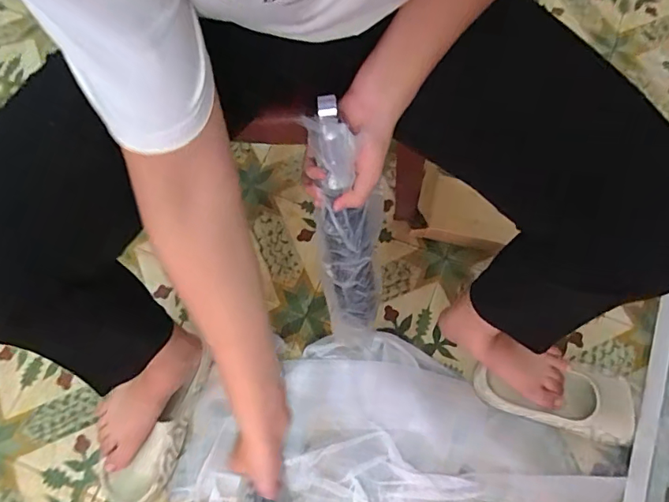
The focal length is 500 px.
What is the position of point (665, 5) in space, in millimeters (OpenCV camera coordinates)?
(736, -545, 1144)

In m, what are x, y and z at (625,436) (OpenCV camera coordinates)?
(0.452, 0.289, 0.797)

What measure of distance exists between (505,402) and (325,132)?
567 mm

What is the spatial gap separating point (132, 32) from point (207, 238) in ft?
0.54

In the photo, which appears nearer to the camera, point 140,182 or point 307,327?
point 140,182

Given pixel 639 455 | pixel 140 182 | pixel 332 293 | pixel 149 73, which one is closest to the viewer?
pixel 149 73

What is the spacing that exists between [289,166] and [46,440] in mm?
635

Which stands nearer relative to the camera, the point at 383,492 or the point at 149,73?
the point at 149,73

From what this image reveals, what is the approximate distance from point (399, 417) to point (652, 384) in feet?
1.29

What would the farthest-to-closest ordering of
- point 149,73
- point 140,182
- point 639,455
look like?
point 639,455, point 140,182, point 149,73

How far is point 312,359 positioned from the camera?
857 mm

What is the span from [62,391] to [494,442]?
707 millimetres

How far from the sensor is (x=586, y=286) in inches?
20.68

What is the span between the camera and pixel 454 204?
875 mm

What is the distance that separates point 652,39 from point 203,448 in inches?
48.98

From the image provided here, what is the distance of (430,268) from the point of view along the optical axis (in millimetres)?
925

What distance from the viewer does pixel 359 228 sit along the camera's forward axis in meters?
0.55

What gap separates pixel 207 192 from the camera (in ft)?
1.30

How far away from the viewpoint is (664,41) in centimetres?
112.2

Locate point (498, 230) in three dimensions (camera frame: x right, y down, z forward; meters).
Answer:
(0.260, -0.033, 0.809)

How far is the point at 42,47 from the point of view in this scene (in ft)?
3.47

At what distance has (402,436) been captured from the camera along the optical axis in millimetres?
815

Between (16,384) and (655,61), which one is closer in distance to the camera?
(16,384)
